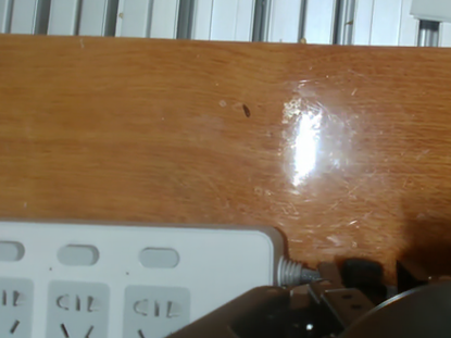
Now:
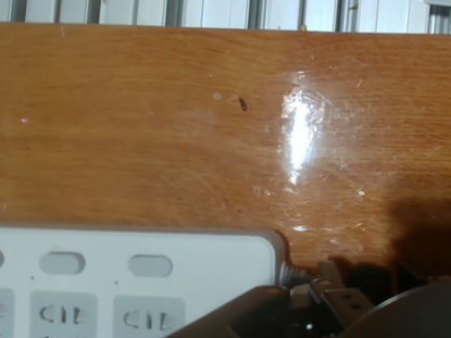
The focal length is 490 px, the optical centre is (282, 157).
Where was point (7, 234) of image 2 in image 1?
[28, 228]
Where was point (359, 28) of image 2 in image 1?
[354, 41]
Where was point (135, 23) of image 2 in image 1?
[148, 36]
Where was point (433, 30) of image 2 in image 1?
[422, 43]
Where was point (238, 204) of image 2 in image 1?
[241, 203]
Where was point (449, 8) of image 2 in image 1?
[437, 23]
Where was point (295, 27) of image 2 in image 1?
[295, 40]
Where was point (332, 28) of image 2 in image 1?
[329, 41]
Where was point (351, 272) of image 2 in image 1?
[345, 268]
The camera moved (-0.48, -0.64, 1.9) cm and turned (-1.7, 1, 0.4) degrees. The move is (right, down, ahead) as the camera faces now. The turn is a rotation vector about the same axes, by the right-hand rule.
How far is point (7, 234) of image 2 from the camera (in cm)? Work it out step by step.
In image 1: (28, 228)
Lens distortion: small
With the camera's turn undone = (28, 228) rotated by (1.7, -1, -0.4) degrees = (19, 216)
Disparity in y = 216 - 234 = -18 px
Pixels from centre = 216 - 157 = 59 px
Depth = (focal length × move down - pixels from centre × move ahead) / disparity = (490 × (-0.64) - 59 × 1.9) / (-18) = (-313.6 - 112.1) / (-18) = -425.7 / (-18) = 23.6 cm
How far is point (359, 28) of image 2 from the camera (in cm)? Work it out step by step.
In image 1: (354, 41)
Lens distortion: small
With the camera's turn undone = (354, 41) rotated by (1.7, -1, -0.4) degrees = (345, 25)
Disparity in x = 345 - 359 = -14 px
Pixels from centre = 345 - 282 = 63 px
Depth = (focal length × move right - pixels from centre × move ahead) / disparity = (490 × (-0.48) - 63 × 1.9) / (-14) = (-235.2 - 119.7) / (-14) = -354.9 / (-14) = 25.3 cm
